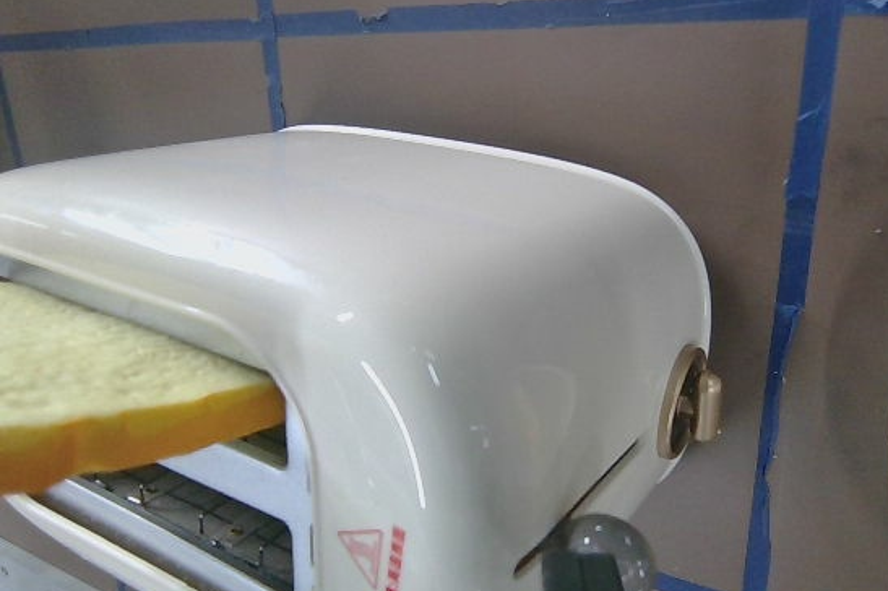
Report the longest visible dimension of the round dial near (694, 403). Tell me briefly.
Somewhere around 36 mm.
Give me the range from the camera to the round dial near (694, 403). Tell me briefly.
Depth: 250 mm.
